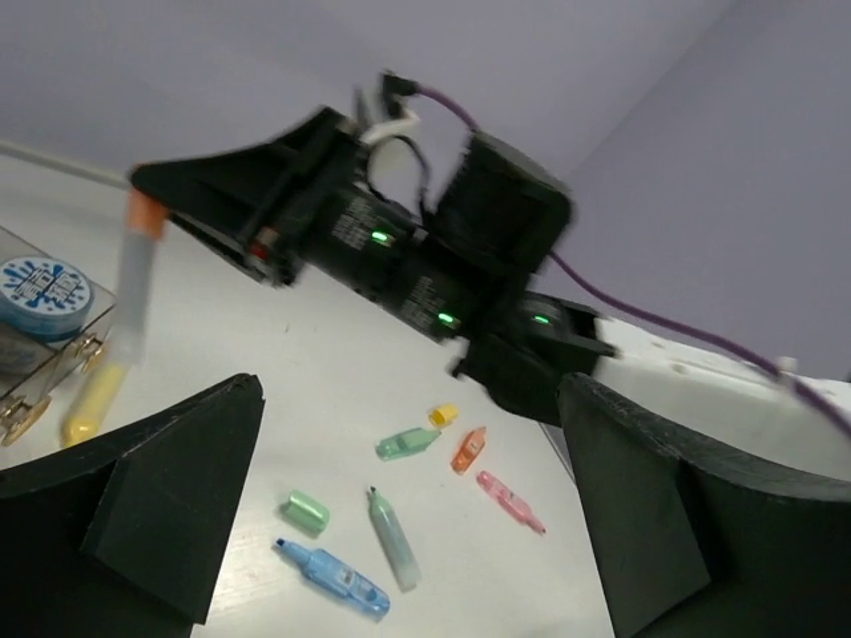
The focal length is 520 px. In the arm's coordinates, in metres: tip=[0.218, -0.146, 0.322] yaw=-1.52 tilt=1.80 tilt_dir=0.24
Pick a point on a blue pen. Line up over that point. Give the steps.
Blue pen: at (321, 568)
Spot straight below the gripper: below the image
Error right in the image ≈ 0.124 m
Error up in the image ≈ 0.133 m
Image right, in the arm's axes = (cos(yaw), sin(yaw)) = (cos(-1.52), sin(-1.52)) = (0.051, -0.999)
Image up, in the arm's axes = (-sin(yaw), cos(yaw)) = (0.999, 0.051)
Move = error right × image right + error up × image up = 0.124 × (0.051, -0.999) + 0.133 × (0.999, 0.051) = (0.139, -0.117) m
Target = tip + move = (0.218, -0.146) + (0.139, -0.117) = (0.357, -0.263) m
Length of the move = √(0.139² + (-0.117)²) = 0.182 m
Lined up before moving (within 0.02 m)? 0.182 ≥ 0.02, so no
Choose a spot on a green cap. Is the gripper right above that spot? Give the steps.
Green cap: at (302, 511)
Spot straight below the gripper: below the image
Error right in the image ≈ 0.095 m
Error up in the image ≈ 0.175 m
Image right, in the arm's axes = (cos(yaw), sin(yaw)) = (cos(-1.52), sin(-1.52)) = (0.051, -0.999)
Image up, in the arm's axes = (-sin(yaw), cos(yaw)) = (0.999, 0.051)
Move = error right × image right + error up × image up = 0.095 × (0.051, -0.999) + 0.175 × (0.999, 0.051) = (0.180, -0.086) m
Target = tip + move = (0.218, -0.146) + (0.180, -0.086) = (0.398, -0.232) m
Length of the move = √(0.180² + (-0.086)²) = 0.199 m
Lined up (within 0.02 m)? 0.199 ≥ 0.02, so no
